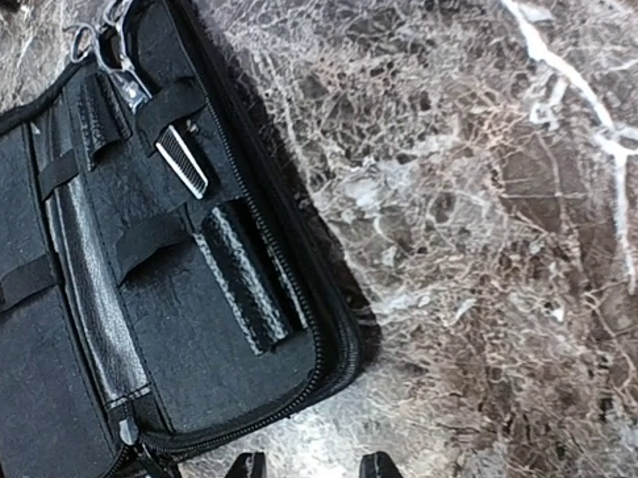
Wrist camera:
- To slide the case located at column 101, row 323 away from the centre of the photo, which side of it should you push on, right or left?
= right
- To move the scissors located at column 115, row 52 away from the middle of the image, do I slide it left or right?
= left
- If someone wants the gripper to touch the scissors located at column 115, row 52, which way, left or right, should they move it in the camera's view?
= left
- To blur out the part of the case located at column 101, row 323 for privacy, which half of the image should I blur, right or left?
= left
